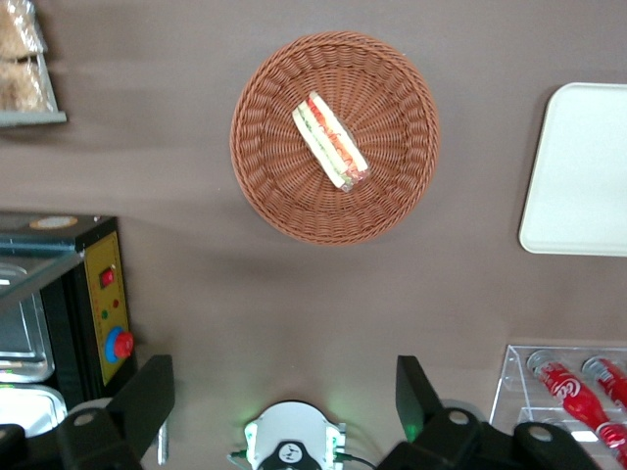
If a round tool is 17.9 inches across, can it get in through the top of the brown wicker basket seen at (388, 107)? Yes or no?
no
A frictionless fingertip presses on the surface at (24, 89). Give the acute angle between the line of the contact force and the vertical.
7°
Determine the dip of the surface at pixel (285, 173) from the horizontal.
1°
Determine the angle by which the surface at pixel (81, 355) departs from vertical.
78°
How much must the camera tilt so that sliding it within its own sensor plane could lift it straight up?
72°
